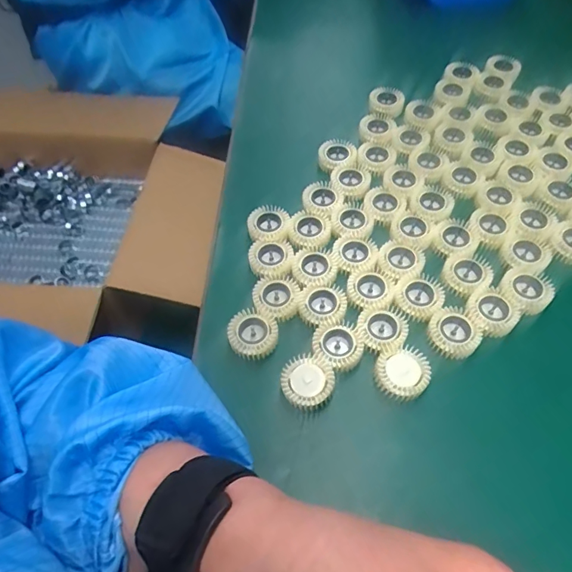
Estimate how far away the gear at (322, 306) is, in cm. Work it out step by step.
Endpoints: (298, 306), (347, 306)
Real span: about 3.3 cm
Apparent span = 347 - 298 = 49 px
Focal length: about 460 px
Distance from the camera = focal length * real span / apparent span = 460 * 3.3 / 49 = 31.0 cm
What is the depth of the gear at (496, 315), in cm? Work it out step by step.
Endpoints: (470, 295), (512, 329)
Real span: about 3.6 cm
Apparent span = sqrt((512 - 470)^2 + (329 - 295)^2) = 54 px
Distance from the camera = focal length * real span / apparent span = 460 * 3.6 / 54 = 30.7 cm
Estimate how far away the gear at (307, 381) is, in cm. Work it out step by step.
Endpoints: (307, 355), (307, 409)
Real span: about 3.3 cm
Apparent span = 409 - 355 = 54 px
Distance from the camera = focal length * real span / apparent span = 460 * 3.3 / 54 = 28.1 cm
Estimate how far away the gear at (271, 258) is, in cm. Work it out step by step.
Endpoints: (247, 256), (294, 256)
Real span: about 3.5 cm
Apparent span = 294 - 247 = 47 px
Distance from the camera = focal length * real span / apparent span = 460 * 3.5 / 47 = 34.3 cm
